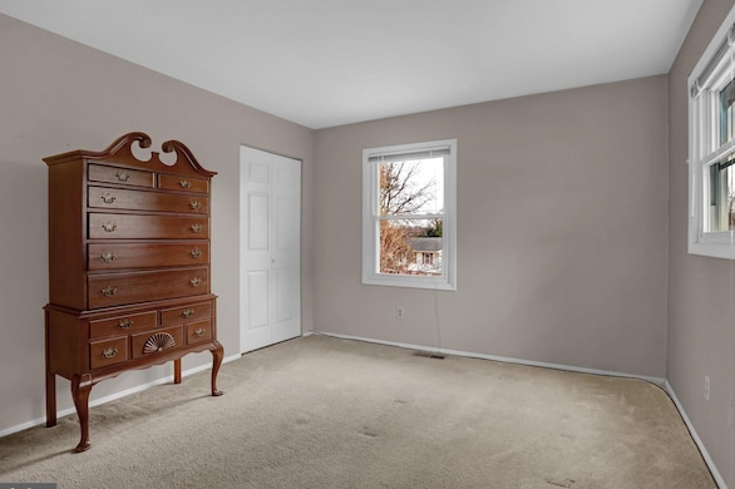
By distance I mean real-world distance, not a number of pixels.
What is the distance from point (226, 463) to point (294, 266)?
9.31 ft

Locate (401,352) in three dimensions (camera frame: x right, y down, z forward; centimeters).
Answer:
(35, 109, 436)

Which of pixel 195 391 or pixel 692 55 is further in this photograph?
pixel 195 391

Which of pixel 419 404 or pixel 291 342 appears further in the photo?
pixel 291 342

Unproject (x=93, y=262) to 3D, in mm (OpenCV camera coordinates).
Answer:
(-1559, 104, 2485)

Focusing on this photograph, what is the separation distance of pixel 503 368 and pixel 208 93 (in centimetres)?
356

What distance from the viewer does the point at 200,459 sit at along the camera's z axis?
2.28 metres

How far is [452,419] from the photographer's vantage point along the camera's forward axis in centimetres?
277

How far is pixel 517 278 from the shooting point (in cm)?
397

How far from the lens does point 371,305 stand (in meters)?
4.80

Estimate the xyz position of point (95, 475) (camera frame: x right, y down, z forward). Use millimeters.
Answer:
(-1318, 1124, 2119)

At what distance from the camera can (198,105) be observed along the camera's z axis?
3740 millimetres

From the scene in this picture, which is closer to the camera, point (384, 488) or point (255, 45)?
point (384, 488)

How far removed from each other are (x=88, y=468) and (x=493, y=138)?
12.6 ft

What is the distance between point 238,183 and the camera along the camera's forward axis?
414 centimetres

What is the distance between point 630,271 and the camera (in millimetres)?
3525

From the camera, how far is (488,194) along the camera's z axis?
4.11m

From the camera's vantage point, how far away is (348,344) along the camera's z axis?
469 cm

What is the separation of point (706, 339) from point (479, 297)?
201 centimetres

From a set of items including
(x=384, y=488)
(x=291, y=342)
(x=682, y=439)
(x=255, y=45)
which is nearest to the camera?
(x=384, y=488)

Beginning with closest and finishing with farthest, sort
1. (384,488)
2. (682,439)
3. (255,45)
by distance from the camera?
(384,488) < (682,439) < (255,45)

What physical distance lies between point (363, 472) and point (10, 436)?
208 centimetres

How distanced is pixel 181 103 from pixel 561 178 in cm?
329
